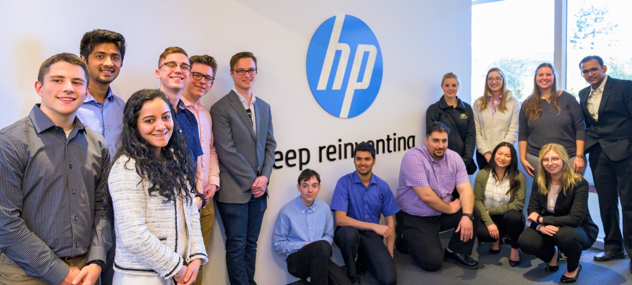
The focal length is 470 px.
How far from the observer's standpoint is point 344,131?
12.7 ft

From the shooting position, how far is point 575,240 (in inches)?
134

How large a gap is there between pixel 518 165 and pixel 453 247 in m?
1.29

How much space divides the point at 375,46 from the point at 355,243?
1.70m

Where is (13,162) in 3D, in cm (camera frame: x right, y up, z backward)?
(-108, -7, -166)

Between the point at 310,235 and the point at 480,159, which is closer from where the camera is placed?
the point at 310,235

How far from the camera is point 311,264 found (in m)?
3.20

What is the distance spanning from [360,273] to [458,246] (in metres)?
0.85

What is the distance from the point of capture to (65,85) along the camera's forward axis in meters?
1.75

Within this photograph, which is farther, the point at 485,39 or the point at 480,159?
the point at 485,39

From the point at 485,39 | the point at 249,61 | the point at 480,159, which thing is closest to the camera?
the point at 249,61

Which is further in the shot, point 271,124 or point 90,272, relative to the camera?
point 271,124

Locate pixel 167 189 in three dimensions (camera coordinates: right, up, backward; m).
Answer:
(-0.59, -0.19, -1.84)

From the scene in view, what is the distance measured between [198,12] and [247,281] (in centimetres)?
176

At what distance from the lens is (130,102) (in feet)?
6.07

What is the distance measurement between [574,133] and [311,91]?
2.35 metres

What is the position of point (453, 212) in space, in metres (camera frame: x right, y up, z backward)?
(1.15, -0.58, -3.89)

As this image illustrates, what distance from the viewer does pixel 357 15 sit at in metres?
3.89

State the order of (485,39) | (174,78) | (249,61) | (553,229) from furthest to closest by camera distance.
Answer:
(485,39)
(553,229)
(249,61)
(174,78)

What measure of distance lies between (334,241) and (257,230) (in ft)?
2.67

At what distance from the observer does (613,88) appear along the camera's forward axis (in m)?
3.78

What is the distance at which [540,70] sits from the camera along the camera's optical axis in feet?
13.3

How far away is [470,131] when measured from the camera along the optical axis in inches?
174
